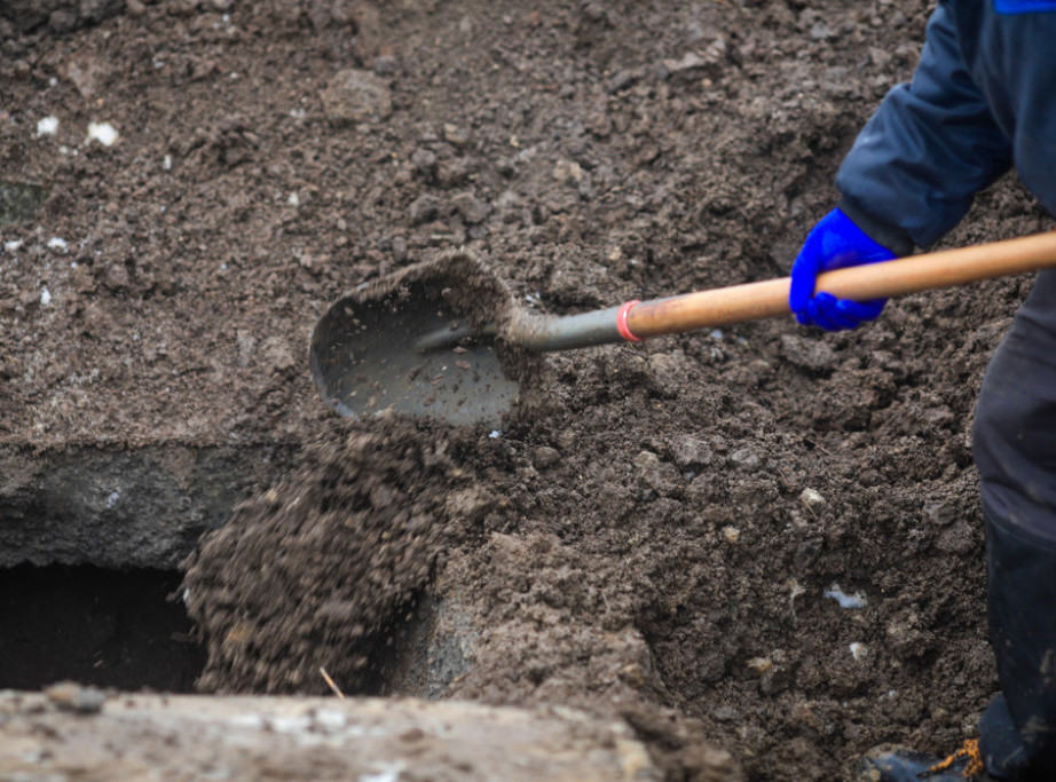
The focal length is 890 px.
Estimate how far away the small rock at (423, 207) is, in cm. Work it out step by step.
Edges: (423, 193), (423, 223)
Physical size ≈ 11.0 cm
Size in the image = 223 - 193 = 30 px
Depth = focal length * physical size / size in the image = 890 * 11.0 / 30 = 326.3 cm
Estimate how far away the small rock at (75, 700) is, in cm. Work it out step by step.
Edges: (43, 690), (103, 705)
Physical size ≈ 10.2 cm
Size in the image = sqrt((103 - 43)^2 + (705 - 690)^2) = 62 px
Depth = focal length * physical size / size in the image = 890 * 10.2 / 62 = 146.4 cm
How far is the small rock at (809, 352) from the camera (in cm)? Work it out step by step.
Edges: (780, 349), (837, 362)
Physical size ≈ 19.8 cm
Size in the image = sqrt((837 - 780)^2 + (362 - 349)^2) = 58 px
Depth = focal length * physical size / size in the image = 890 * 19.8 / 58 = 303.8 cm
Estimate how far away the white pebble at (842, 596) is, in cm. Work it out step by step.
Edges: (825, 590), (865, 606)
Physical size ≈ 11.6 cm
Size in the image = sqrt((865 - 825)^2 + (606 - 590)^2) = 43 px
Depth = focal length * physical size / size in the image = 890 * 11.6 / 43 = 240.1 cm
